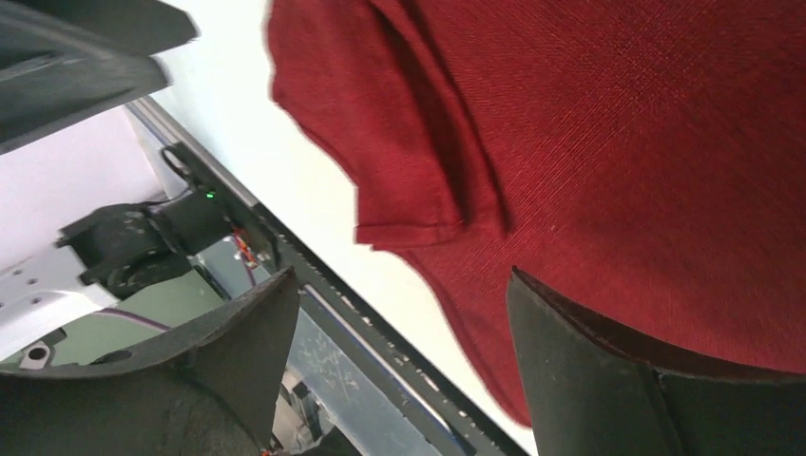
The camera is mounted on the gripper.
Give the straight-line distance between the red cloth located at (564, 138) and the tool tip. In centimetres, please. 7.2 centimeters.
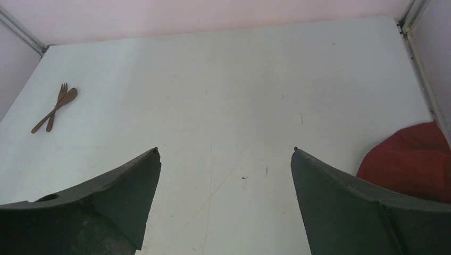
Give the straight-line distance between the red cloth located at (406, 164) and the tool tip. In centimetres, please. 38.9 centimeters.
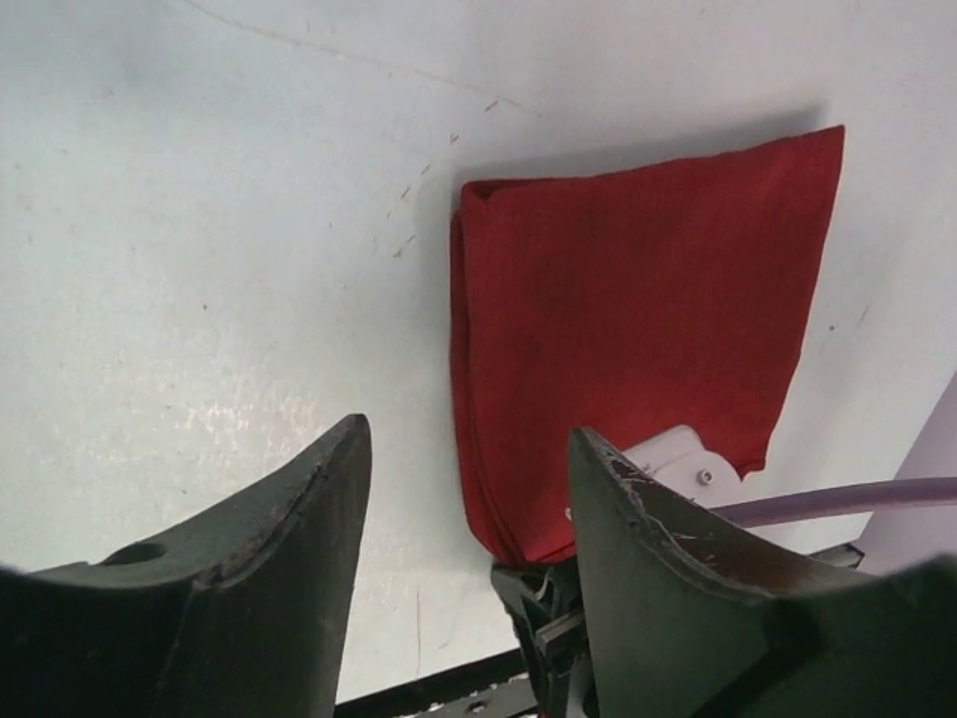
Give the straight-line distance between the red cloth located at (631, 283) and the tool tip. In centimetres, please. 19.8 centimeters.
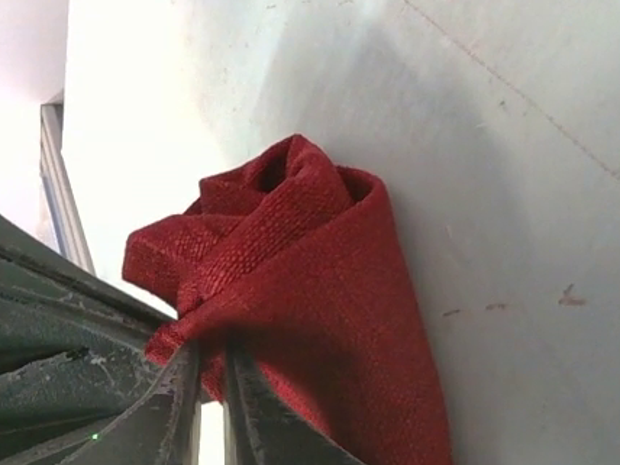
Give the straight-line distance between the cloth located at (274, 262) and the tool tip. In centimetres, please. 4.1 centimeters.
